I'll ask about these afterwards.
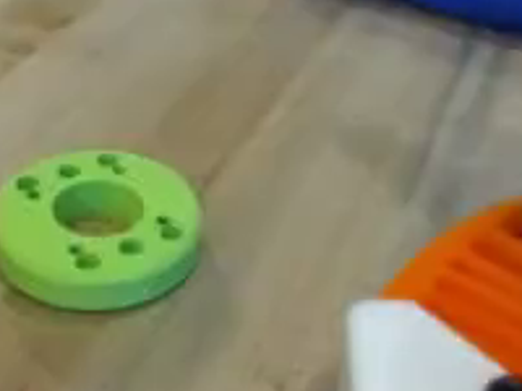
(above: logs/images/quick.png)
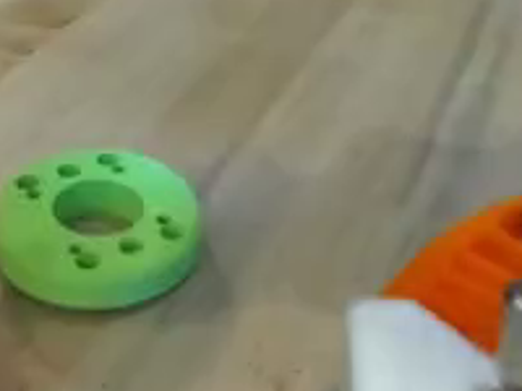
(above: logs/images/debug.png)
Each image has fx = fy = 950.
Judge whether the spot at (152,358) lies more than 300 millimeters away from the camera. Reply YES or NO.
YES
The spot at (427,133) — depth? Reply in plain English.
Its depth is about 516 millimeters.
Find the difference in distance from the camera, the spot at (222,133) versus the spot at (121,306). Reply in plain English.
Roughly 110 millimeters farther from the camera.
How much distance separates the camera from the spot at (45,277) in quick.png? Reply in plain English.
374 millimeters.
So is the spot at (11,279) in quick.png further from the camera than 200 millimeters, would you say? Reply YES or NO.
YES
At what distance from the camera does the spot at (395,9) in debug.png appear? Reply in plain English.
630 millimeters, roughly.
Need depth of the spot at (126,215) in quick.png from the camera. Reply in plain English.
The spot at (126,215) in quick.png sits about 421 millimeters away.
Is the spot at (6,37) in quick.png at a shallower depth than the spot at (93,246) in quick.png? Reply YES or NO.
NO
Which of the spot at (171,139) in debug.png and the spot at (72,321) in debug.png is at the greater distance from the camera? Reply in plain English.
I think the spot at (171,139) in debug.png.
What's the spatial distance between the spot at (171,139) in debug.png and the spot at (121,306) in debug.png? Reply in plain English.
My estimate is 125 millimeters.
